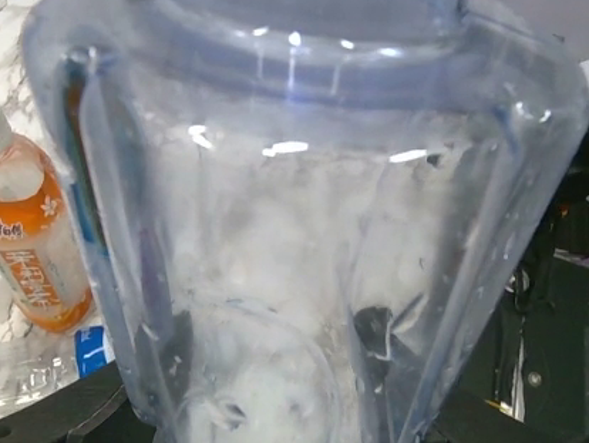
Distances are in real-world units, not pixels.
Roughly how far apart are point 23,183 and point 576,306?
48.5 cm

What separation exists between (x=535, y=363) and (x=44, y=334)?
1.388 feet

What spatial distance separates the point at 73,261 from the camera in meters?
0.391

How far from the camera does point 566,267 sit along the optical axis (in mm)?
551

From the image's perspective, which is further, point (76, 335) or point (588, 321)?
point (588, 321)

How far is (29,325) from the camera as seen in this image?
17.82 inches

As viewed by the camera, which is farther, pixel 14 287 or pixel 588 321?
pixel 588 321

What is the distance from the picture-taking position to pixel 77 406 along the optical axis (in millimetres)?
85

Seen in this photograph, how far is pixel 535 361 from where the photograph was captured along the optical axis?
0.489 m

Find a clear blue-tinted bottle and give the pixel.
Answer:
(296, 268)

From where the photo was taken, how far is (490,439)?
0.070 m

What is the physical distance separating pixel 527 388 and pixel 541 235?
0.498ft

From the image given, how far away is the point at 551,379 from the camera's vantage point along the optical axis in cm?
48.1

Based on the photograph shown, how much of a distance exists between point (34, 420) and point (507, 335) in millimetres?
488

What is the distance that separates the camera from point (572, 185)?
485mm

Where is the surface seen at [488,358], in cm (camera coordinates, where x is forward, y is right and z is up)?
(48.8, 17.3, -12.2)

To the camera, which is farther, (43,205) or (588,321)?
(588,321)

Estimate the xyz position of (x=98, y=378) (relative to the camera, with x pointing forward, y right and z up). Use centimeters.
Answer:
(10.0, -3.6, -2.9)
